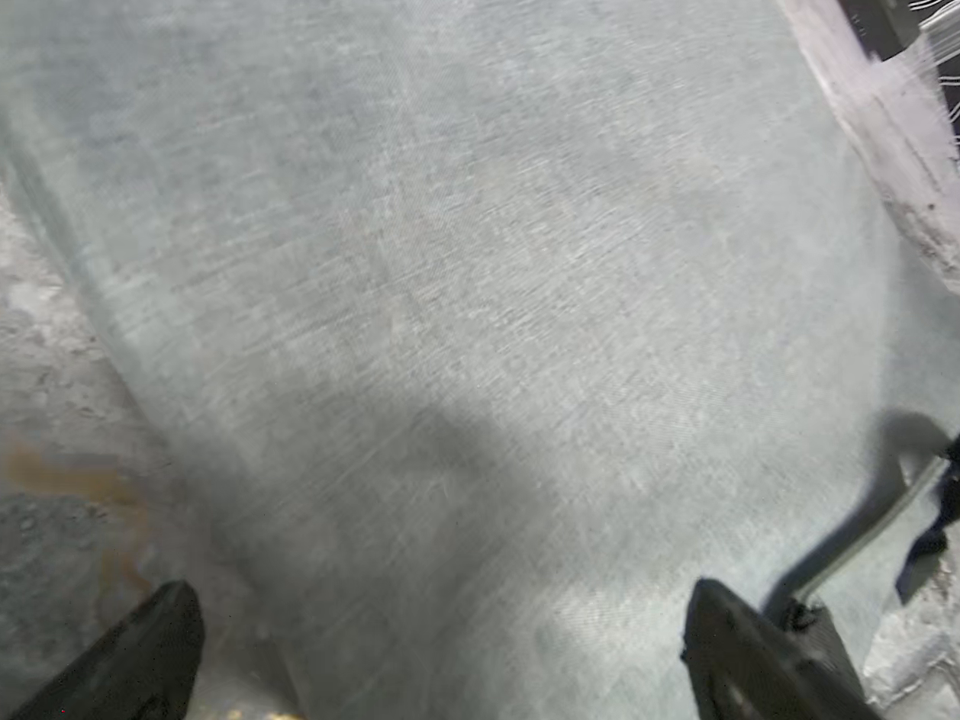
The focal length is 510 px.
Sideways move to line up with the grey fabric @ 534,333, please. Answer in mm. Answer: 24 mm to the right
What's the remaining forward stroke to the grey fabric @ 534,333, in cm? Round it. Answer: 6 cm
